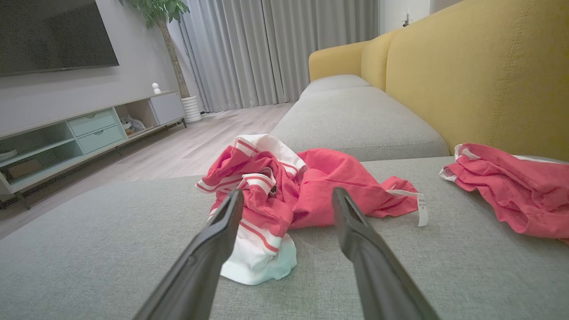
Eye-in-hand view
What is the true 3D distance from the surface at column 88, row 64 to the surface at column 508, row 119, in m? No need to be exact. Straight line: 3.0 meters.
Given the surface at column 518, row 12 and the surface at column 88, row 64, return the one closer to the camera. The closer one is the surface at column 518, row 12.
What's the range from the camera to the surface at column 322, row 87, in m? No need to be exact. I'd say 1.8 meters.
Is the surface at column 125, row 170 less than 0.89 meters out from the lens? no
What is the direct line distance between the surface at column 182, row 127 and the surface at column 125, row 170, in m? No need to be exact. Looks like 1.5 meters.
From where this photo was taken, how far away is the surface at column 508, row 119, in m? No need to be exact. It's about 0.4 meters away.
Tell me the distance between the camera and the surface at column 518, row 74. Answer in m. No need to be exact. Looks like 0.4 meters.
